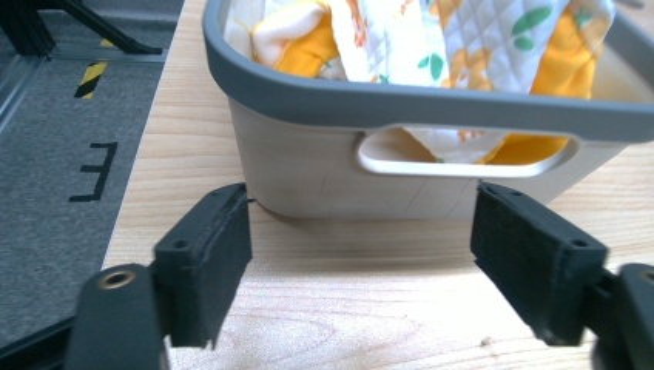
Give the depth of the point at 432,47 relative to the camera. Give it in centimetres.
Somewhere near 17.0 cm.
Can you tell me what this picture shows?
A plastic basket holding colourful fabric items sits on a light wooden surface, with two black gripper fingers in front of it and a grey floor off to the left.
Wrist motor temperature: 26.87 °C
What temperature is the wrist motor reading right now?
The wrist motor temperature is 26.87 °C.
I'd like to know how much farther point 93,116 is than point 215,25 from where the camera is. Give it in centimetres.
Around 88.4 cm, I think.
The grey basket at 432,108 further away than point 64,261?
Nope
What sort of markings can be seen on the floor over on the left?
There is a piece of black and yellow striped tape and a black mark shaped like a letter E.
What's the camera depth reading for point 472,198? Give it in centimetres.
It's roughly 15.7 cm from the lens.
